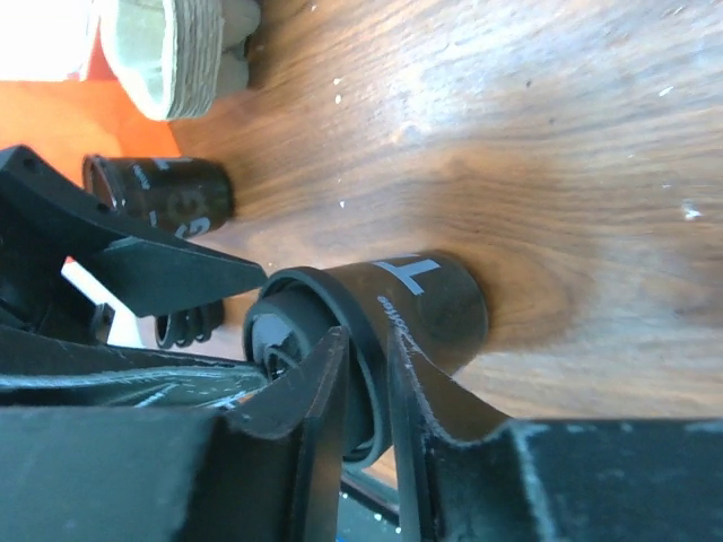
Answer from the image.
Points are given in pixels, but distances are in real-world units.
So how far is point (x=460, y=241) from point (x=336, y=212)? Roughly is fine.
99 mm

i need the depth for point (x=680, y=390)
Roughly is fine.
174 mm

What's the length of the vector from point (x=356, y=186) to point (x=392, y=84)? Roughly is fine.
65 mm

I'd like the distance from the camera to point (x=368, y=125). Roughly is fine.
255 mm

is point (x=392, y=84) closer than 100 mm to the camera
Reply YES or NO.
NO

